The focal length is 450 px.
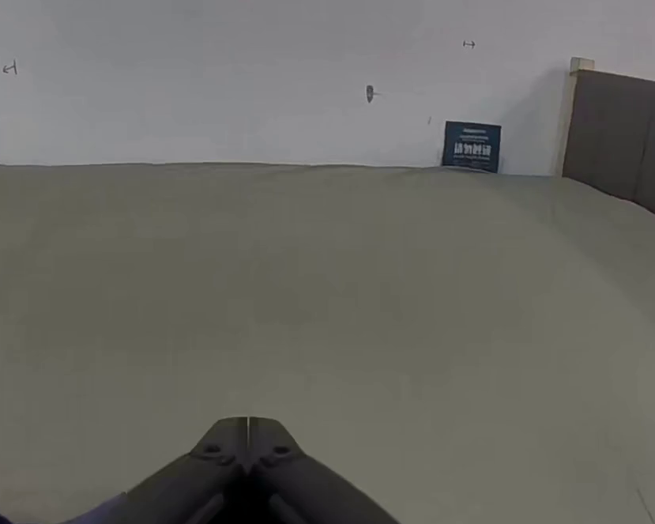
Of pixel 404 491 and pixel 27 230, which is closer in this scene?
pixel 404 491

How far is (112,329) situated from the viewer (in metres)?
0.417

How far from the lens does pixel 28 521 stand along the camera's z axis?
21.8 centimetres

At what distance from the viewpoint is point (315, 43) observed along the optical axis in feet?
3.399

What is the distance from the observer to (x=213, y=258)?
0.582 meters

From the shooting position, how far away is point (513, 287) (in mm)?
571

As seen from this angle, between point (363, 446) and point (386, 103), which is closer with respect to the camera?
point (363, 446)

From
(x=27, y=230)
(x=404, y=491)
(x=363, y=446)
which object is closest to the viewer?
(x=404, y=491)

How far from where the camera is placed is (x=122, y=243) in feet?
1.971

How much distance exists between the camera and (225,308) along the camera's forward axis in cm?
47.7

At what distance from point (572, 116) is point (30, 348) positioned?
4.339 feet

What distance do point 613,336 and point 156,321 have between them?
522mm

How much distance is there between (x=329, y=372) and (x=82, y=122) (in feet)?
3.307

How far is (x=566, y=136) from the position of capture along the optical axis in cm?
115.9

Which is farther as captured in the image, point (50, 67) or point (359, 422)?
point (50, 67)

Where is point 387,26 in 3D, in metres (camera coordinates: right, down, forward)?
(0.170, -0.593, 1.042)

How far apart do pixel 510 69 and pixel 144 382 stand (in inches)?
47.69

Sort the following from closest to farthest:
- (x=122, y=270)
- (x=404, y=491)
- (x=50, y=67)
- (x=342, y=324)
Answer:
(x=404, y=491), (x=342, y=324), (x=122, y=270), (x=50, y=67)

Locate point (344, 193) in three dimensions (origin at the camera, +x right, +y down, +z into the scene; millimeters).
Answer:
(36, -136, 887)

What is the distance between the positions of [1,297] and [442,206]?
74.7 centimetres

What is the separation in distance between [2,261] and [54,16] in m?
0.781

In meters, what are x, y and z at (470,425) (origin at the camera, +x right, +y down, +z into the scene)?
(0.123, 0.137, 0.356)

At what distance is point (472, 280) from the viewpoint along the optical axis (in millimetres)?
581
